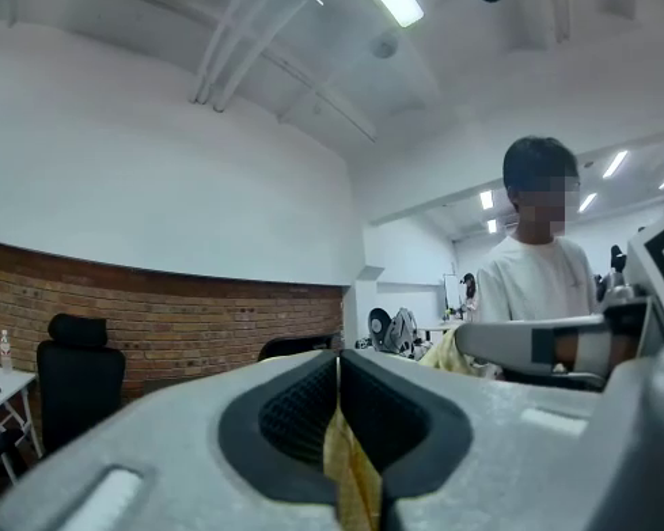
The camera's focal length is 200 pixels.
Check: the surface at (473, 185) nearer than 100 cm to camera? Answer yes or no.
No.

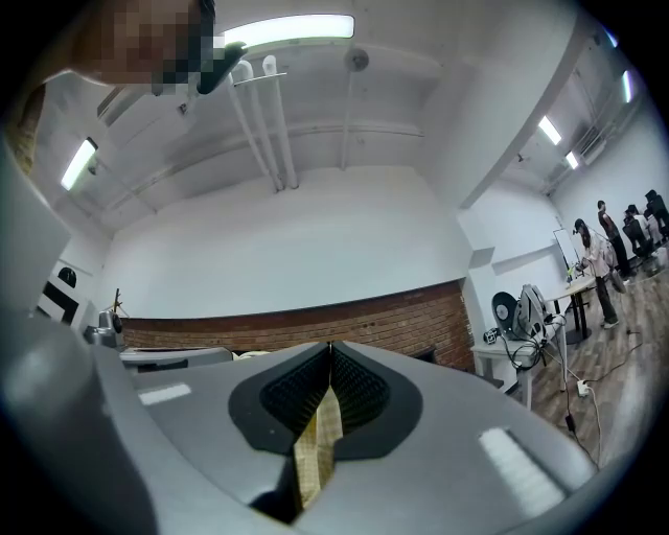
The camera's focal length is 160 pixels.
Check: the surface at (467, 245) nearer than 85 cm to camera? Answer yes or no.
No.

